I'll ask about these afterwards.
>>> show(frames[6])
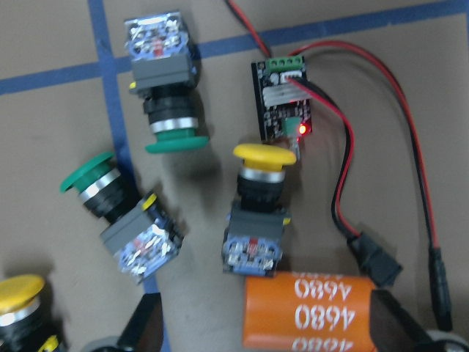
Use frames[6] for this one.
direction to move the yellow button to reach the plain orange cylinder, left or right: right
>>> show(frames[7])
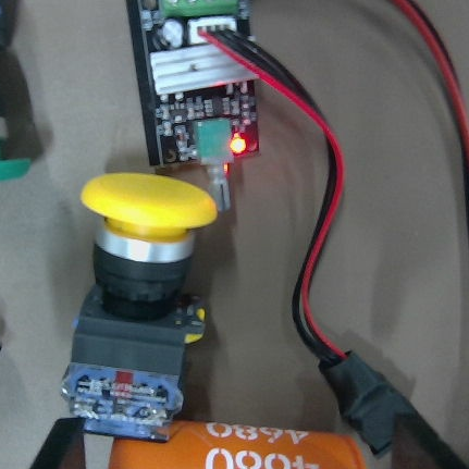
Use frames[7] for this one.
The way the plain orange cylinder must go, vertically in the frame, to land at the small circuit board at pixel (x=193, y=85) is up.
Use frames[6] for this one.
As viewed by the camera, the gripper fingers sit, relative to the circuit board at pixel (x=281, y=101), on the left.
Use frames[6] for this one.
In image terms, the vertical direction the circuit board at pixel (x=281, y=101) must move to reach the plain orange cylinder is down.
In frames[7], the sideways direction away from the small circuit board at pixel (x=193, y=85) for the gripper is right.
